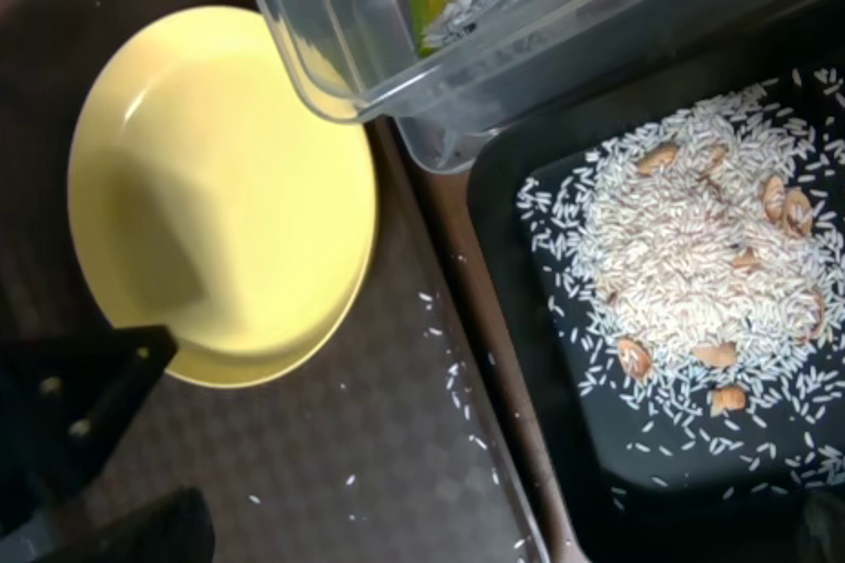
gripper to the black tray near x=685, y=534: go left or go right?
Confirmed: right.

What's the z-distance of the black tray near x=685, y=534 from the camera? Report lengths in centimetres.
Approximately 25.7 centimeters.

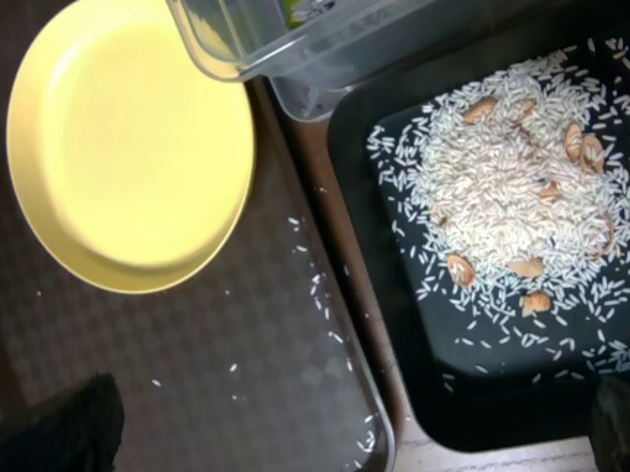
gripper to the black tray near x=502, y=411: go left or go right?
Confirmed: right.

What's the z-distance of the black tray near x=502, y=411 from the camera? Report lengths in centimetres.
Approximately 25.7 centimeters.

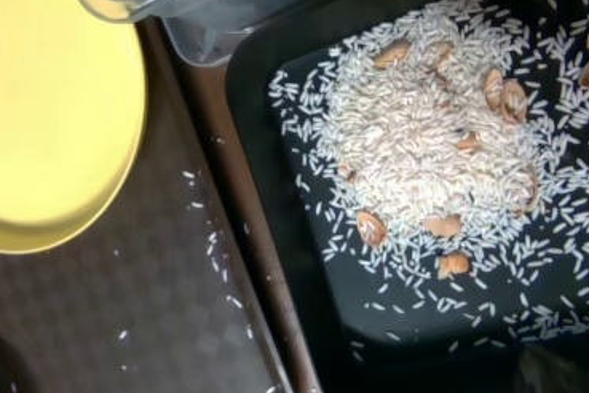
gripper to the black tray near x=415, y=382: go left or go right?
Confirmed: right.

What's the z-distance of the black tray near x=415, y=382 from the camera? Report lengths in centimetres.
Approximately 25.7 centimeters.

